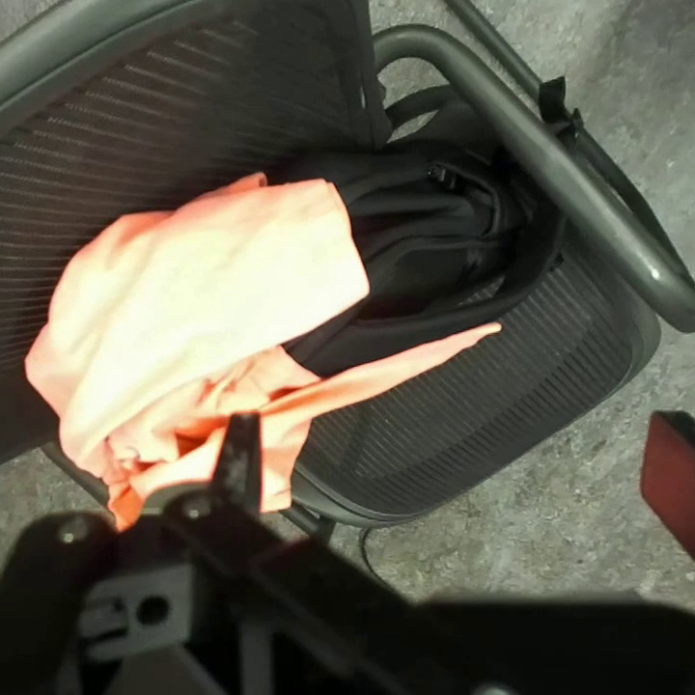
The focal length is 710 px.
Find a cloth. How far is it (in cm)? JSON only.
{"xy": [207, 281], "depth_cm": 37.3}
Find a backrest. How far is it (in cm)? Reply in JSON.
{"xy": [142, 99], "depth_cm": 31.8}
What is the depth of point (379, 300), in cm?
46.3
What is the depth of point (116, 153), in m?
0.349
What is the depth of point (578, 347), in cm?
83.6
